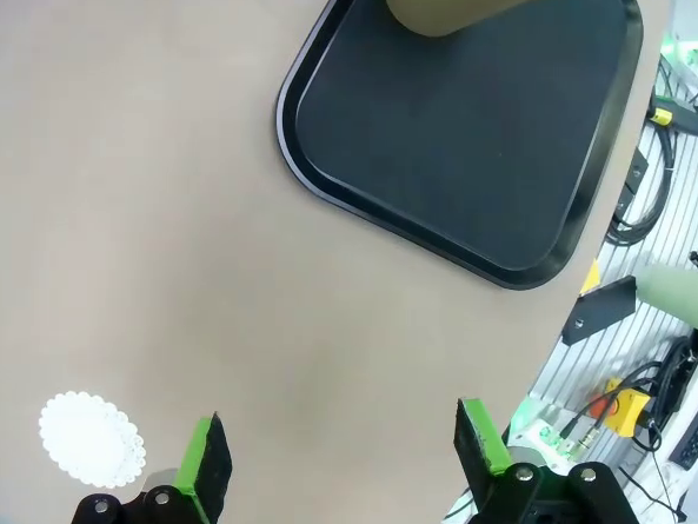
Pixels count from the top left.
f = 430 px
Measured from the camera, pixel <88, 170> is 24 cm away.
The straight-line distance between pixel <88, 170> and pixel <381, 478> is 34 cm.
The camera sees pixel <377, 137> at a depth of 28 cm.
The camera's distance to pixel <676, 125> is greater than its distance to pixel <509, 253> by 16 cm.
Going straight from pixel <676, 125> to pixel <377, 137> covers 53 cm.
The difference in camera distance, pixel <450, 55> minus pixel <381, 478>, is -6 cm.
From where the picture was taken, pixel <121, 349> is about 27 cm away.
